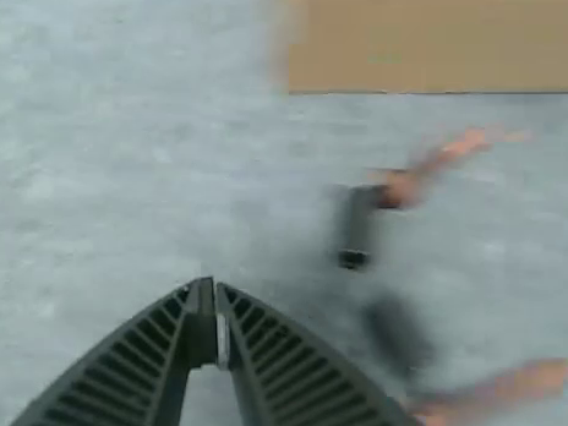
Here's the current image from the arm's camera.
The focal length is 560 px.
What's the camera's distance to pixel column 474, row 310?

22.4 centimetres

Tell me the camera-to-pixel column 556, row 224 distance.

24.8 centimetres

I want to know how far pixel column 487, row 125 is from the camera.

25.2 centimetres

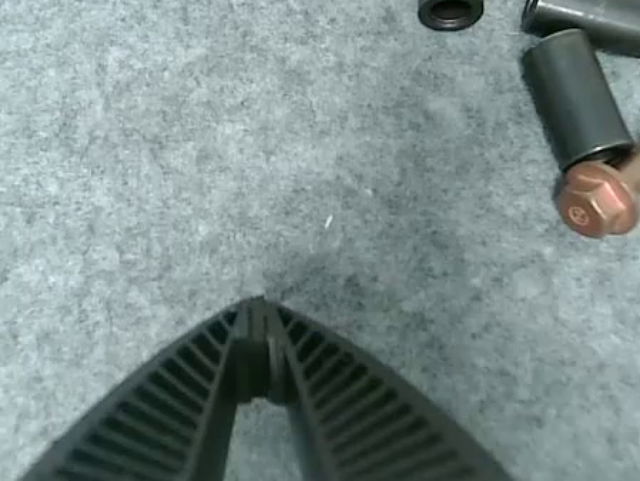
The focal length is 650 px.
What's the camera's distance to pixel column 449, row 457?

8.8 centimetres

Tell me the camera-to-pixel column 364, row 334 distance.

16.6 centimetres

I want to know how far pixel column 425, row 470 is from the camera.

8.6 centimetres

